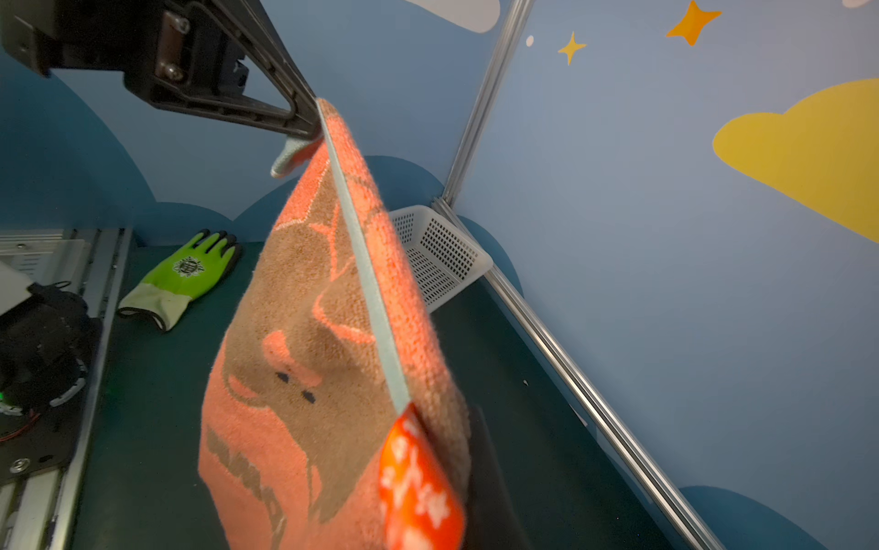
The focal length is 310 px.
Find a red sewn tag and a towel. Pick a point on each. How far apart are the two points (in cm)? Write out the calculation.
Red sewn tag: at (422, 510), depth ≈ 6.0 cm
Towel: at (267, 476), depth ≈ 19.8 cm
Difference in the image plane ≈ 13.8 cm
Depth difference = 19.8 − 6.0 = 13.8 cm
Distance = √(difference in the image plane² + depth difference²) = √(13.8² + 13.8²) = 19.5 cm
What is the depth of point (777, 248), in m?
0.401
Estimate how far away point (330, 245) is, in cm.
15.2
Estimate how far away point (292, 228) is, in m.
0.161
